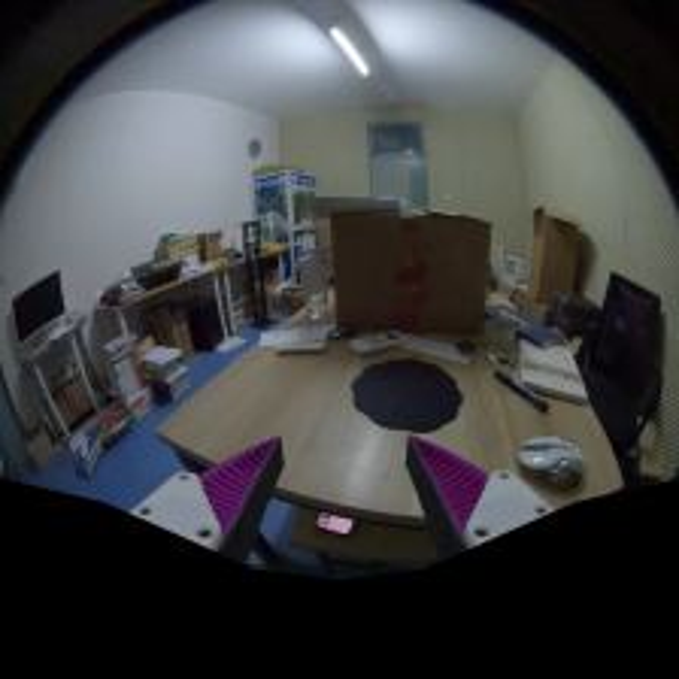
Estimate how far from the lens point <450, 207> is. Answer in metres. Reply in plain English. I'd say 3.18 m.
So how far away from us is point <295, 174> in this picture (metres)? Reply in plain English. Somewhere near 3.15 m.
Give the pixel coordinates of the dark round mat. <401, 392>
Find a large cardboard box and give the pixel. <407, 268>
